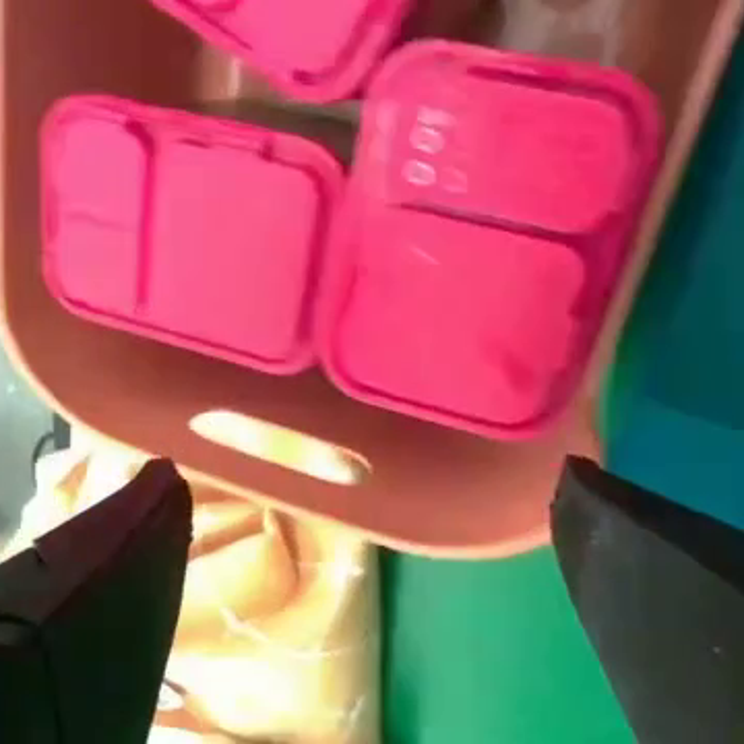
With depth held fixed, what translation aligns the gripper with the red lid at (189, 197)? 1 in left and 2 in up to line up with the red lid at (189, 197).
